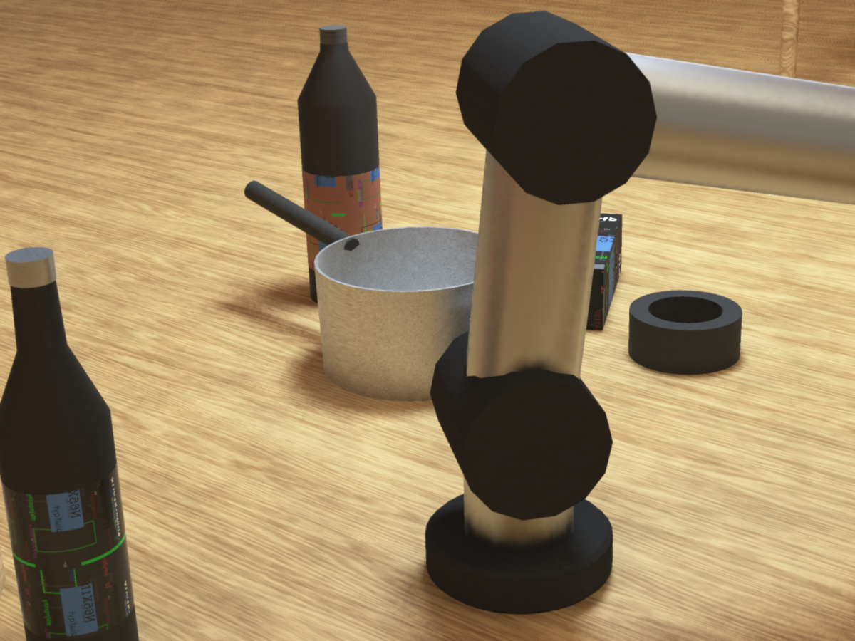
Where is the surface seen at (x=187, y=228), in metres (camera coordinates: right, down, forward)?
(-0.324, -0.123, 1.944)

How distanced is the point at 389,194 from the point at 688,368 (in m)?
0.737

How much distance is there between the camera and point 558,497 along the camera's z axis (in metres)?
1.033

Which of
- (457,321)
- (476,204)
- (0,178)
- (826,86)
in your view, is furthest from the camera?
(0,178)

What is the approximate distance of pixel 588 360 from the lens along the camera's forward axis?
1.485 m

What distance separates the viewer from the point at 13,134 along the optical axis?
2468 mm

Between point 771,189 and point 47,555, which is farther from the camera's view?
point 771,189

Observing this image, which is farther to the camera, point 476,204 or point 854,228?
point 476,204

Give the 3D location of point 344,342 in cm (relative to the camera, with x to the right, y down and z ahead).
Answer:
(-8.1, 2.1, 141.2)

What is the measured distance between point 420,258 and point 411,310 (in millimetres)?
195

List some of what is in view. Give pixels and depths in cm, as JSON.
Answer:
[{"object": "pot", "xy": [385, 323], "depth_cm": 137.8}, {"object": "bottle", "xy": [60, 475], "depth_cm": 92.8}]

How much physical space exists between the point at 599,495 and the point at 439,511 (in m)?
0.162

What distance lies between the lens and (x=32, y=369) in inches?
36.22

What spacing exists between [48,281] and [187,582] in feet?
1.006

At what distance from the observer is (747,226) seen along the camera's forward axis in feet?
6.157

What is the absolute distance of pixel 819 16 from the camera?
3270 millimetres

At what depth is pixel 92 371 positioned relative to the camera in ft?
4.921

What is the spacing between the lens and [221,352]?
1.537 metres
